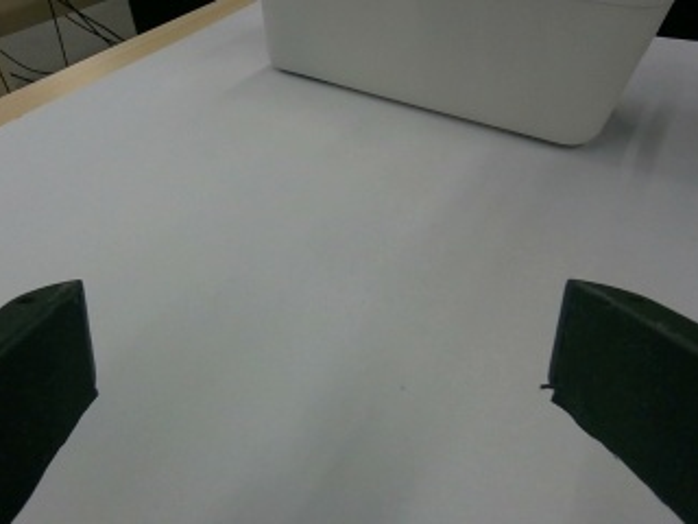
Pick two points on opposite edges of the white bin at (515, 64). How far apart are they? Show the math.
Physical size ~ 24.4 cm
Opposite edges: (289, 72), (631, 72)
Size in the image = 631 - 289 = 342 px
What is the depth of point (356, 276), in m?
0.25
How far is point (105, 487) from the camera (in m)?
0.18
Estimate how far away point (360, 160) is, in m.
0.32
